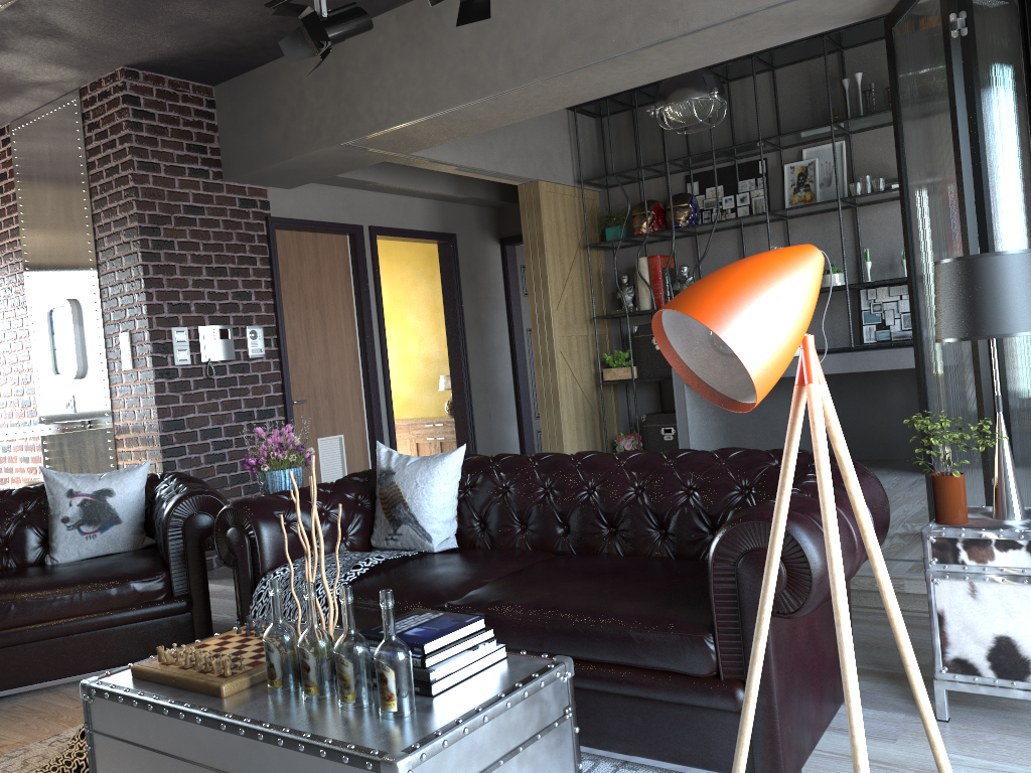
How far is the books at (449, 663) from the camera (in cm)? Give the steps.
Endpoints: (413, 677), (496, 647)
Actual size ~ 23.2 cm
Apparent size = sqrt((496 - 413)**2 + (677 - 647)**2) = 88 px
Focal length ~ 890 px
Distance from the camera = focal length * actual size / apparent size = 890 * 23.2 / 88 = 234.6 cm
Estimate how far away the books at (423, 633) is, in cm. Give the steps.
Endpoints: (361, 632), (484, 625)
Actual size ~ 32.5 cm
Apparent size = sqrt((484 - 361)**2 + (632 - 625)**2) = 123 px
Distance from the camera = focal length * actual size / apparent size = 890 * 32.5 / 123 = 235.2 cm
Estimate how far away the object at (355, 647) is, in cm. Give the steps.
Endpoints: (345, 585), (358, 708)
Actual size ~ 29.6 cm
Apparent size = sqrt((358 - 345)**2 + (708 - 585)**2) = 124 px
Distance from the camera = focal length * actual size / apparent size = 890 * 29.6 / 124 = 212.5 cm
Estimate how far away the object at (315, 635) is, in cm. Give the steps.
Endpoints: (311, 584), (318, 698)
Actual size ~ 28.4 cm
Apparent size = sqrt((318 - 311)**2 + (698 - 584)**2) = 114 px
Distance from the camera = focal length * actual size / apparent size = 890 * 28.4 / 114 = 221.7 cm
